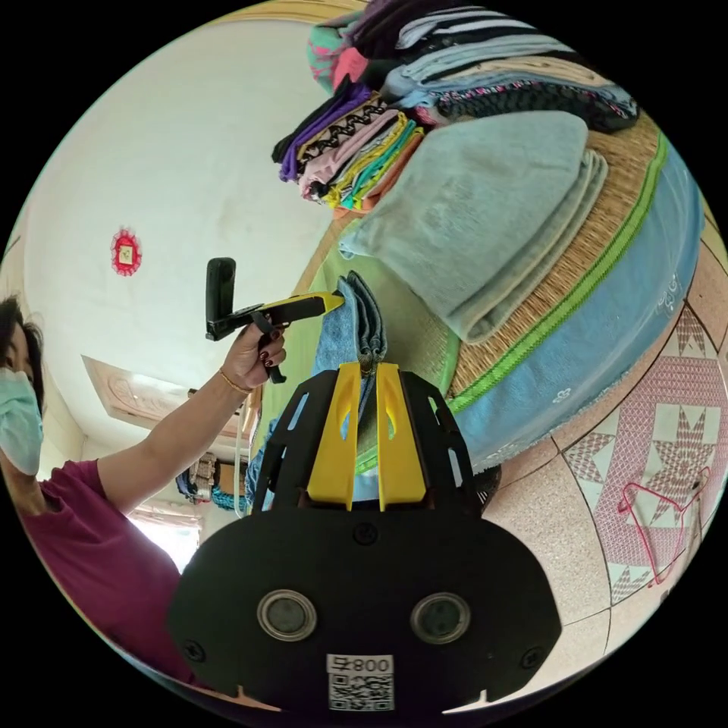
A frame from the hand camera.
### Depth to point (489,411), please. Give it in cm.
21.2

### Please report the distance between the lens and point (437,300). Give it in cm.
20.0

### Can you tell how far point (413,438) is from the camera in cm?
7.7

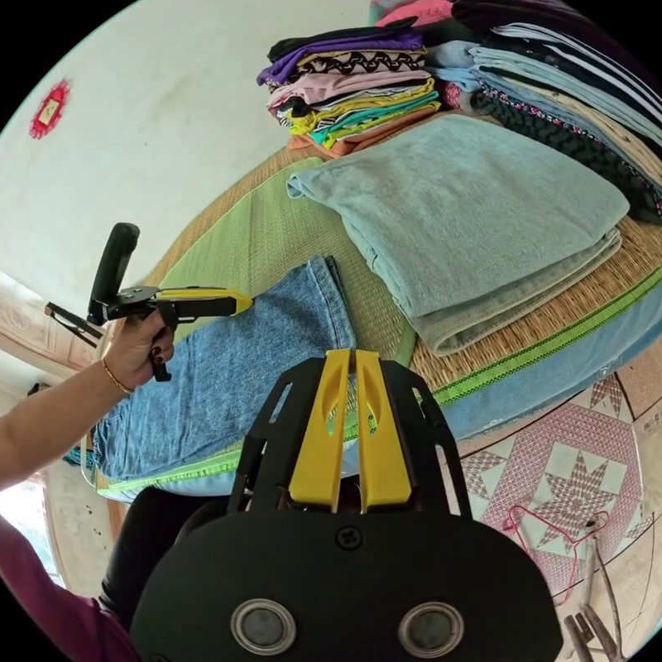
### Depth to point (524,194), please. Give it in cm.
18.7

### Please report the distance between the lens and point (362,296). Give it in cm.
29.3

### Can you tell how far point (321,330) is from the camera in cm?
28.9

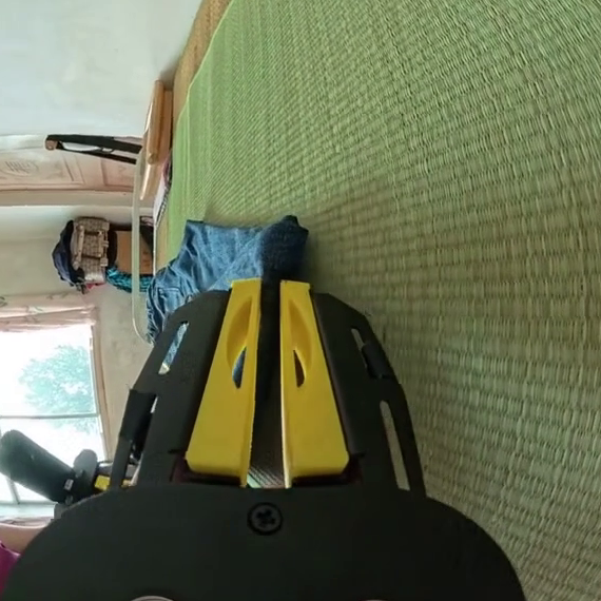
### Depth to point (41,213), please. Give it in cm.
191.0

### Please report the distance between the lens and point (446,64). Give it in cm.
11.5

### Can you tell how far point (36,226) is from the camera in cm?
214.4

